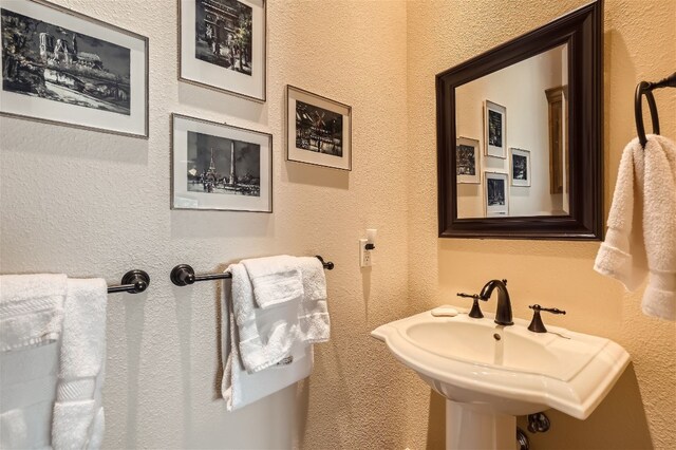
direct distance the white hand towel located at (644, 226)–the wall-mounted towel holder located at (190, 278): 1171 mm
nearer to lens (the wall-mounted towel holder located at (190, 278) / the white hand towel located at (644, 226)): The white hand towel
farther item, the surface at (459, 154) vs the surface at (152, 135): The surface at (459, 154)
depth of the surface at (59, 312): 848 mm
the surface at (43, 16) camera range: 923 mm
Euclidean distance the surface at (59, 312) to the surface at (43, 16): 722 mm
